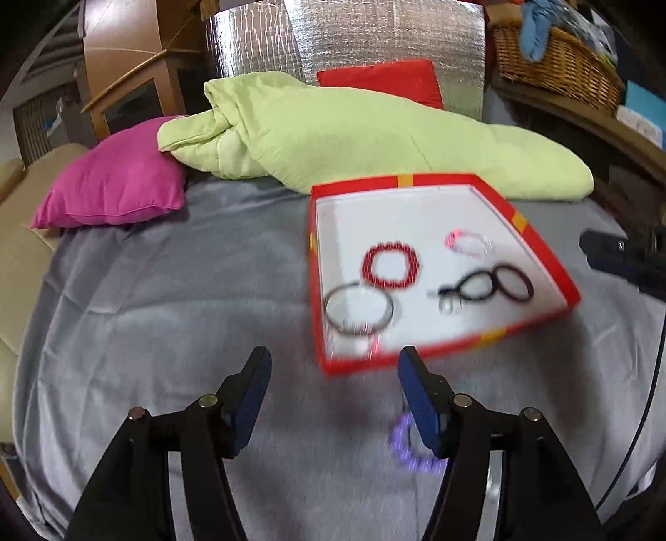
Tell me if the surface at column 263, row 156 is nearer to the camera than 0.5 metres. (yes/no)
yes
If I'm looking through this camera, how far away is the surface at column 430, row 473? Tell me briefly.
I'd estimate 0.129 metres.
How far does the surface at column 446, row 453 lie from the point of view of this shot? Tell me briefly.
Depth: 0.062 metres.
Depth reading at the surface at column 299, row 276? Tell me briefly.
I'd estimate 0.271 metres.
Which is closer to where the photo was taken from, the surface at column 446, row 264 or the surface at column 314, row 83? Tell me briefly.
The surface at column 446, row 264, I think.
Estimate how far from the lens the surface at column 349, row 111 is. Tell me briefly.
Depth: 0.315 metres.
